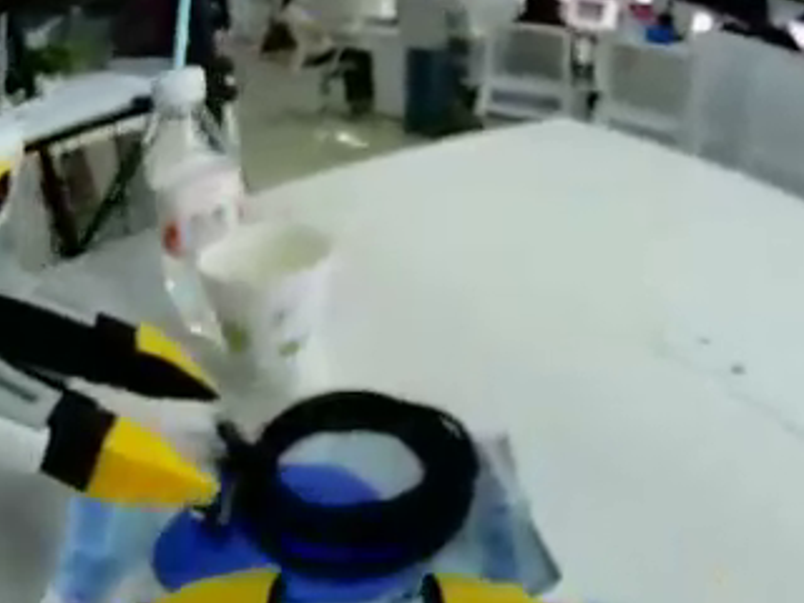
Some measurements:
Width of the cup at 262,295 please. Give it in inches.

2.3 in

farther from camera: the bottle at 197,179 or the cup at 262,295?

the bottle

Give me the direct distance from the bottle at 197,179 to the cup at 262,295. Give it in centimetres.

9.5 cm

